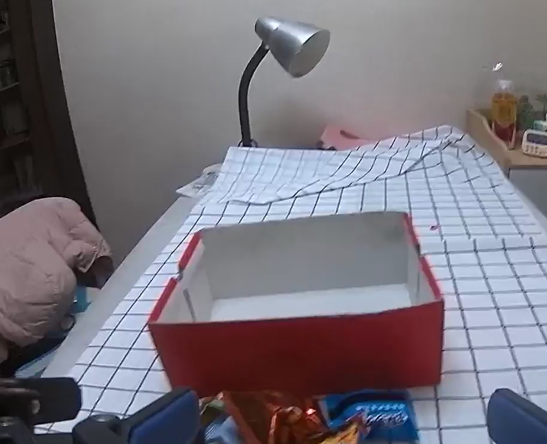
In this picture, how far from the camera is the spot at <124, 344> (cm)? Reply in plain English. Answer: The range from the camera to the spot at <124, 344> is 57.2 centimeters.
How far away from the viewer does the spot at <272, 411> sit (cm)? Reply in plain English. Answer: The spot at <272, 411> has a depth from the camera of 33.7 centimeters.
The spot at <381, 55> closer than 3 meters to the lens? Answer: Yep
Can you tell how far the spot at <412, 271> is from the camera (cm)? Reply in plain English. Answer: The spot at <412, 271> is at a depth of 53.0 centimeters.
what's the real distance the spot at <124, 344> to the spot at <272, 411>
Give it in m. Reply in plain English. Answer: The distance separating the spot at <124, 344> and the spot at <272, 411> is roughly 0.312 meters.
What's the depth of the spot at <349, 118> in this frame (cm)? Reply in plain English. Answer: The camera is separated from the spot at <349, 118> by 130.5 centimeters.
